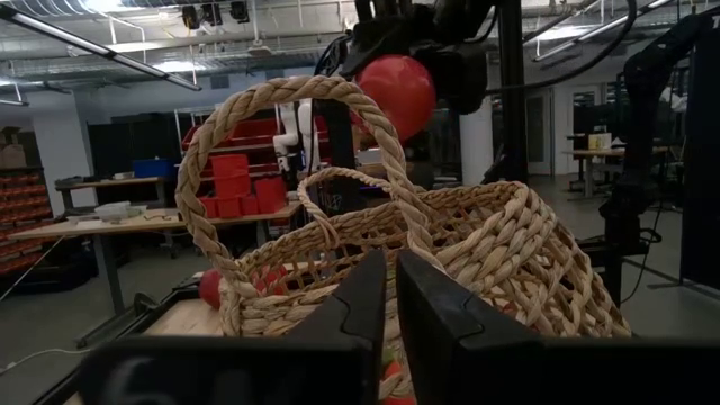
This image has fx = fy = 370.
Point (42, 113) is how far from the camera? Report lengths in m. Just the number.
=> 4.48
So is point (100, 136) further from the camera than 7m, would you say?
=> no
How far off is point (595, 86) from whoever took this picture? Report lengths in m. Just the number.
=> 4.70
Of point (605, 260) and point (154, 21), is the latter farther from the camera?
=> yes
Which object lies further away from the lens, point (507, 330) or point (266, 218)?
=> point (266, 218)
How far from point (266, 218) is point (595, 86)? Report lengths in m. Just the number.
=> 4.74
